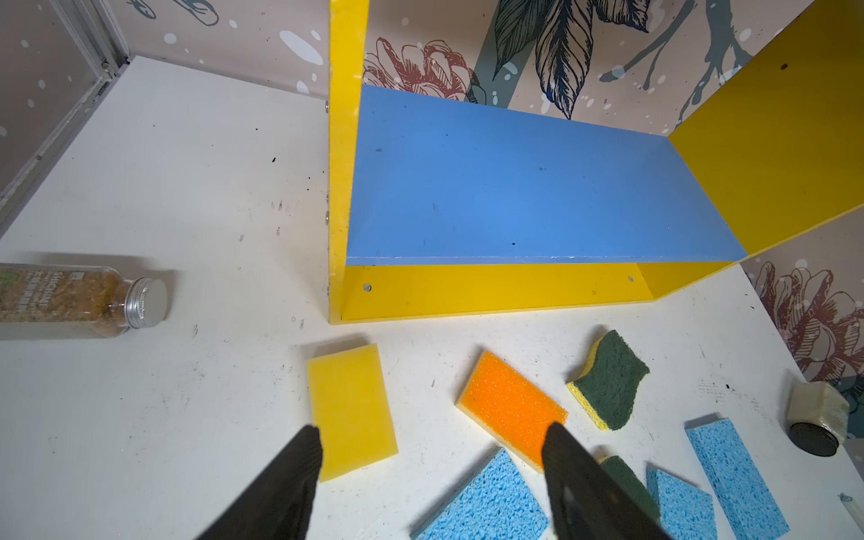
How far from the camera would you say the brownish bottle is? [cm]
around 24.9 centimetres
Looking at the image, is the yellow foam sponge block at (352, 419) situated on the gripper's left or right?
left
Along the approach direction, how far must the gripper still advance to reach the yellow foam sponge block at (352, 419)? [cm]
around 13.3 centimetres
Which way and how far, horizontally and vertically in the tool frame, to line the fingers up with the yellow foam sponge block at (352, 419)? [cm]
left 7.0 centimetres and down 16.2 centimetres
